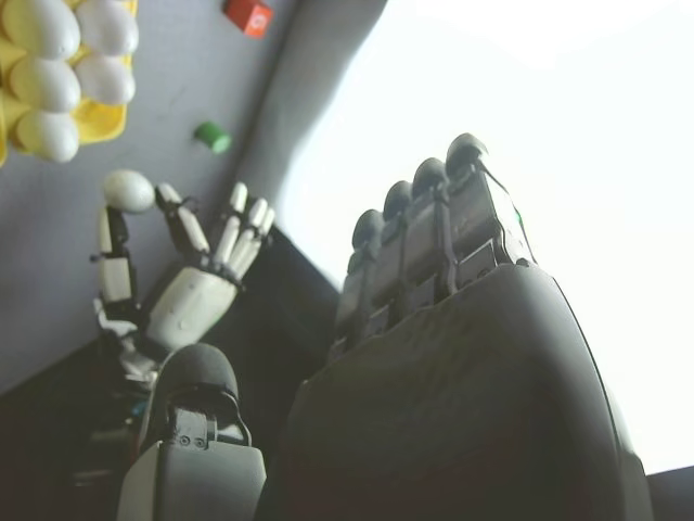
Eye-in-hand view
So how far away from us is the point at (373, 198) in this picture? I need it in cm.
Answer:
55.1
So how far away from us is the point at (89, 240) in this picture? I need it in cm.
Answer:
40.7
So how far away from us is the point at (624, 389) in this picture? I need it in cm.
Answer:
42.3
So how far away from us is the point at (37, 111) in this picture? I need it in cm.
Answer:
20.2
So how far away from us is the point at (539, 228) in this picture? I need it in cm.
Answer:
43.6
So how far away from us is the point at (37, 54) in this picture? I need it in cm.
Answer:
17.9
